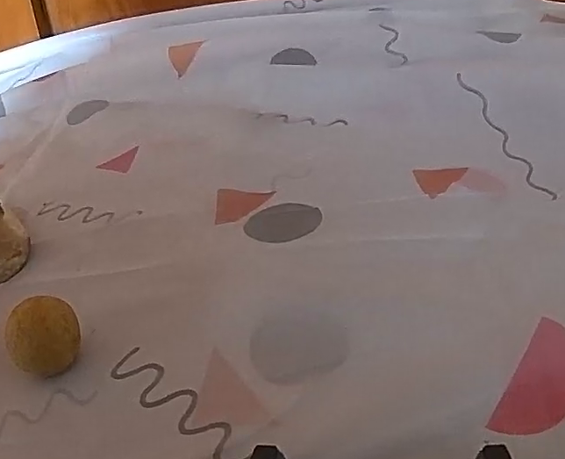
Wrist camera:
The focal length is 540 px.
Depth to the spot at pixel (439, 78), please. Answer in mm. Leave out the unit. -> 258
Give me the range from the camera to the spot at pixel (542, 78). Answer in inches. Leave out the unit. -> 9.1
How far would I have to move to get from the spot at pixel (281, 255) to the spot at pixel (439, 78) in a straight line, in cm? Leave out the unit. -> 13.5
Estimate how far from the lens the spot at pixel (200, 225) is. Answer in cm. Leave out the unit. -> 21.4
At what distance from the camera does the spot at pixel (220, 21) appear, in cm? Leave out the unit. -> 42.4
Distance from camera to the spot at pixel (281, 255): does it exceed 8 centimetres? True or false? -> True
